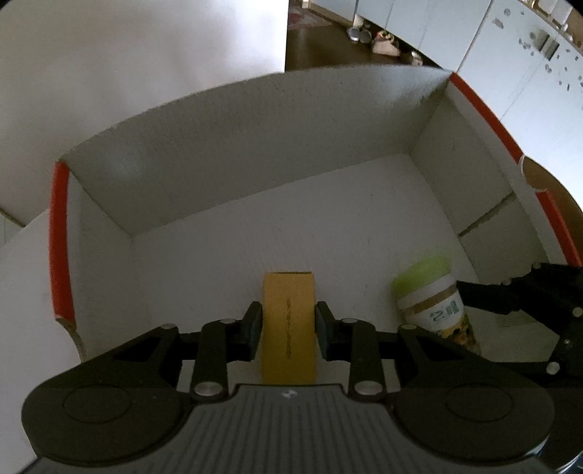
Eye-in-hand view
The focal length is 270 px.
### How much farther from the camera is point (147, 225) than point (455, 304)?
~4.1 centimeters

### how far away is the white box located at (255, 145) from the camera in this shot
~16.9 centimeters

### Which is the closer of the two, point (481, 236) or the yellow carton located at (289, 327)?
the yellow carton located at (289, 327)

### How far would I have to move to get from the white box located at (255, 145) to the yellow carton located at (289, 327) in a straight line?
~11.4 centimeters

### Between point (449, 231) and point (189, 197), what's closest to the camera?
point (189, 197)

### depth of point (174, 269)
~19.4 centimeters

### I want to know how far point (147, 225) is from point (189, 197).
~4.2 centimeters

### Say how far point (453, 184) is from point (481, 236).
~5.3 centimeters

